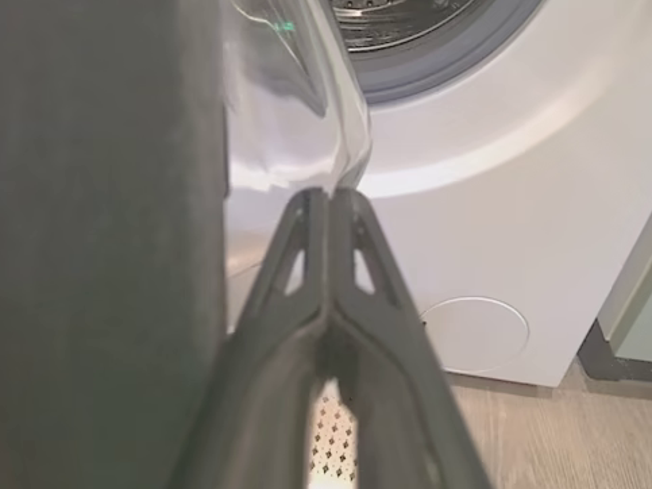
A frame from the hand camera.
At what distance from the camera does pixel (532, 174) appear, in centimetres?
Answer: About 53.2 centimetres
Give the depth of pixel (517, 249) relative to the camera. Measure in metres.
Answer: About 0.589 metres
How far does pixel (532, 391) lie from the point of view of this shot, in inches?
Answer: About 29.5 inches
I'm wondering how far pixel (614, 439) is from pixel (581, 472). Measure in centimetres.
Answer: About 6.1 centimetres
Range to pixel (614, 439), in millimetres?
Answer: About 717 millimetres
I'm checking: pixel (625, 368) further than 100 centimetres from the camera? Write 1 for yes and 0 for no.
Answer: 0
